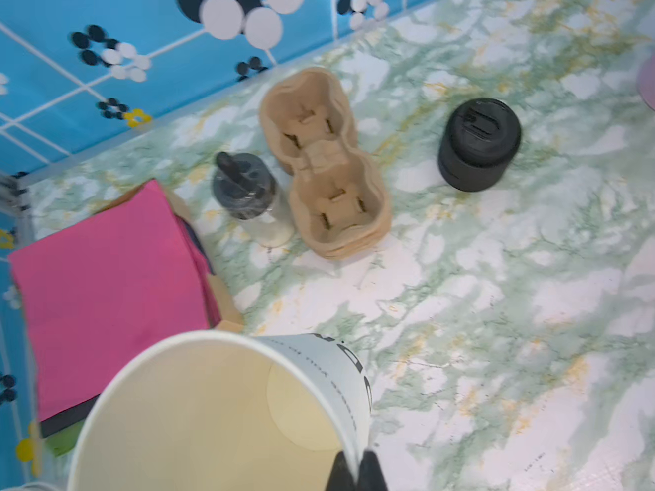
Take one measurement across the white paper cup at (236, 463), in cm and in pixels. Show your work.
Physical span: about 7.7 cm
Endpoints: (72, 463), (358, 463)
Span in pixels = 358 - 72 = 286 px
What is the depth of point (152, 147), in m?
0.508
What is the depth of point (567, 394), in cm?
36.6
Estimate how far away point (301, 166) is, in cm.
39.5
